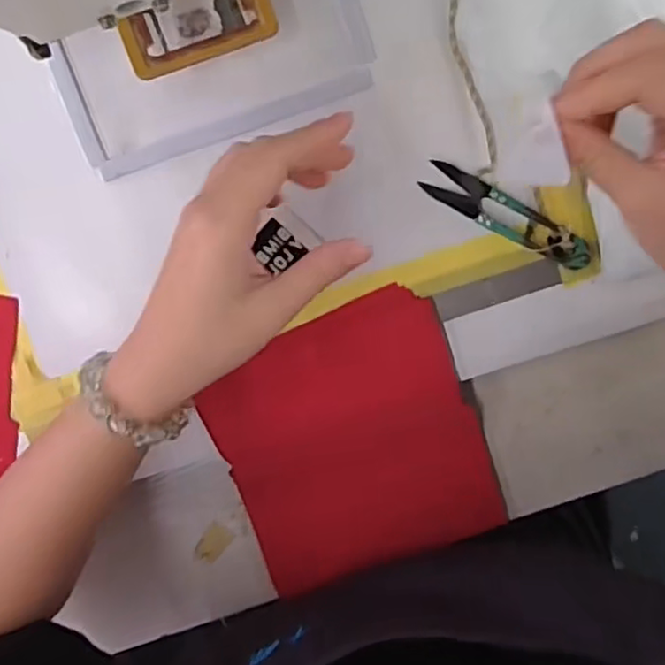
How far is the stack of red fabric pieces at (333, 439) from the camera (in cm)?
40.0
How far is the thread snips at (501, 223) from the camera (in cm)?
37.1
